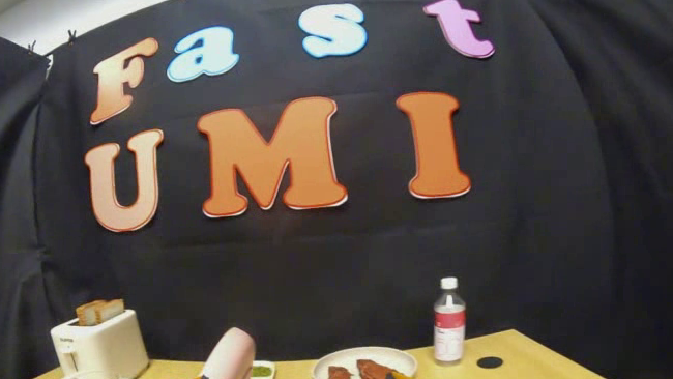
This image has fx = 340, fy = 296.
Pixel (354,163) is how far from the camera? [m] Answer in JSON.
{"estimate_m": 0.778}

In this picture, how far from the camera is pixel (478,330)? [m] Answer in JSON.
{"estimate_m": 0.707}

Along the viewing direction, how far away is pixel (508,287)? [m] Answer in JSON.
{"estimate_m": 0.723}

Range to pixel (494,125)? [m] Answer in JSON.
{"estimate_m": 0.783}

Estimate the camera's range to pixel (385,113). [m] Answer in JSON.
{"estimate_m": 0.795}

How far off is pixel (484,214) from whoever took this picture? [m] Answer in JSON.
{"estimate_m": 0.753}

